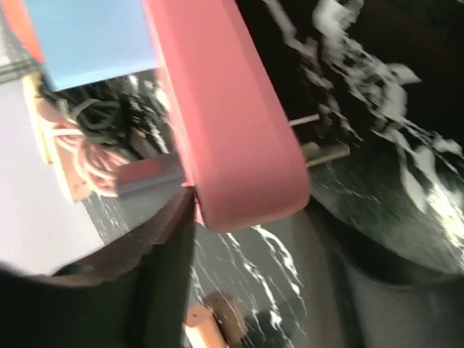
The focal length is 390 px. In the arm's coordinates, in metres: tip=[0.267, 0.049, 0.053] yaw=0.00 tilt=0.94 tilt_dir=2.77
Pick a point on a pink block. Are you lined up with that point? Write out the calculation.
Pink block: at (237, 143)
Where the gripper would land if lowered vertically: (306, 161)
Offset right in the image ~ 0.014 m, ignoring height (the point only appears left of the landing spot because of the viewpoint)
Offset up in the image ~ 0.036 m
Image right, in the arm's axes = (cos(yaw), sin(yaw)) = (cos(0.00), sin(0.00)) = (1.000, 0.000)
Image up, in the arm's axes = (-sin(yaw), cos(yaw)) = (0.000, 1.000)
Move = offset right * image right + offset up * image up = 0.014 * (1.000, 0.000) + 0.036 * (0.000, 1.000) = (0.014, 0.036) m
Target = tip + move = (0.267, 0.049) + (0.014, 0.036) = (0.281, 0.085) m
Length of the move = sqrt(0.014**2 + 0.036**2) = 0.039 m
Lined up (within 0.02 m)? 0.039 >= 0.02, so no
